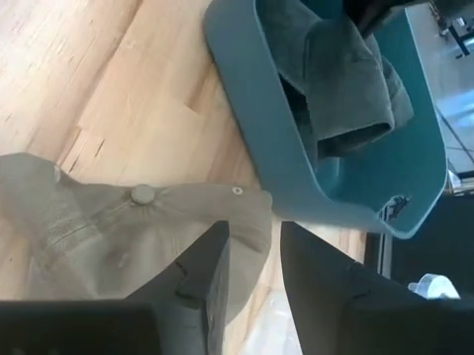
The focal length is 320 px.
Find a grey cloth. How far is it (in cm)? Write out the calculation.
Pixel: (332, 64)
Endpoints: (291, 83), (376, 42)
Apparent size = sqrt((376 - 291)**2 + (83 - 42)**2) = 94 px
Physical size ~ 8.2 cm
Depth = focal length * physical size / apparent size = 320 * 8.2 / 94 = 27.9 cm
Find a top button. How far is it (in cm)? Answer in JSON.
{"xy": [143, 194], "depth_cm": 22.7}
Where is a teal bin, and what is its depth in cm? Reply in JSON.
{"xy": [365, 191], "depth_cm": 36.9}
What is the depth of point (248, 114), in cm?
28.5
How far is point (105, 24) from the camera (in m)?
0.245
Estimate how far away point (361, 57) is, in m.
0.263
